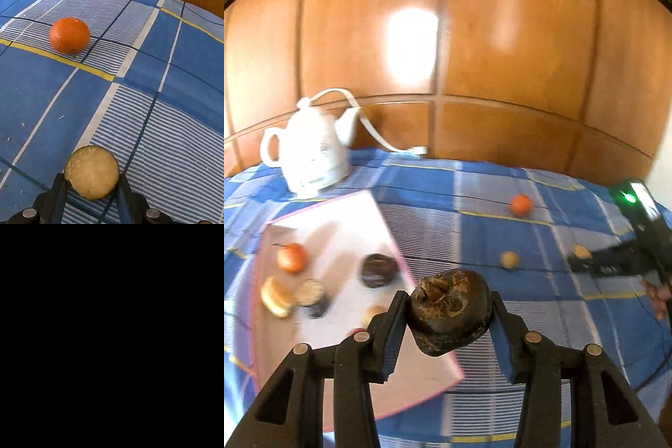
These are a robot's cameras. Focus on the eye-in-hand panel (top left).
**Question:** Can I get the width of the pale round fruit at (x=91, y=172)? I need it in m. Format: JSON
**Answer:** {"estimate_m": 0.034}

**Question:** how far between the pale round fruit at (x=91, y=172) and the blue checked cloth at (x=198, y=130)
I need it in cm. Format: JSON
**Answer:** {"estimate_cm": 10.0}

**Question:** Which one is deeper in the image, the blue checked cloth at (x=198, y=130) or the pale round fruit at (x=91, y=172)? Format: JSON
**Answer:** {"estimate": "blue checked cloth"}

